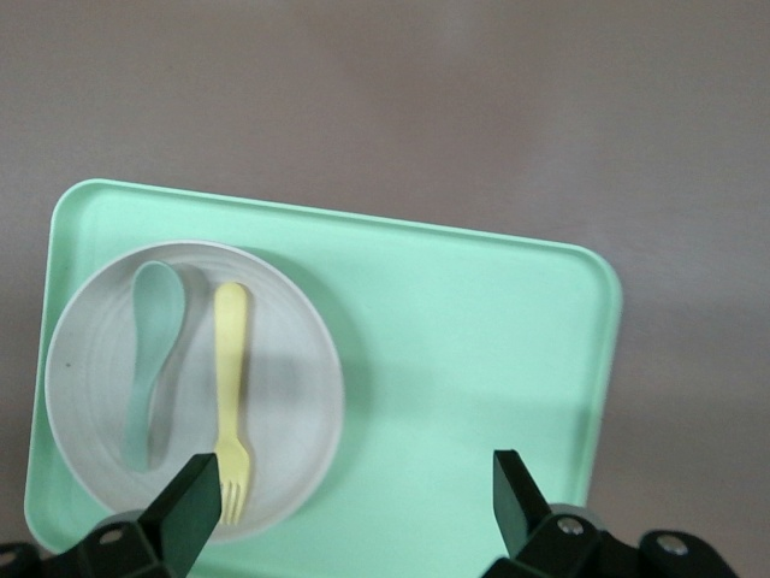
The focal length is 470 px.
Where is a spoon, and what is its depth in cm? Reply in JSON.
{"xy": [150, 349], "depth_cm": 30.3}
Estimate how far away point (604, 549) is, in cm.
9.9
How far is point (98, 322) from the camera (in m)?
0.310
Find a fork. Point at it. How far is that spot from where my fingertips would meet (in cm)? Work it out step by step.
Where the fingertips would meet: pixel (357, 460), depth ≈ 16.4 cm
Fork: pixel (231, 385), depth ≈ 31.1 cm
Forward = object depth − fingertip depth = 31.1 − 16.4 = 14.7 cm
Right of the fingertips ≈ -9.4 cm
Down from the fingertips ≈ 0.4 cm
Distance = √(forward² + right² + down²) = √(14.7² + (-9.4)² + 0.4²) = 17.5 cm
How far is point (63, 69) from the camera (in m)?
0.321
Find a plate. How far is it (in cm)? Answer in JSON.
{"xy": [290, 375], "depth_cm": 31.4}
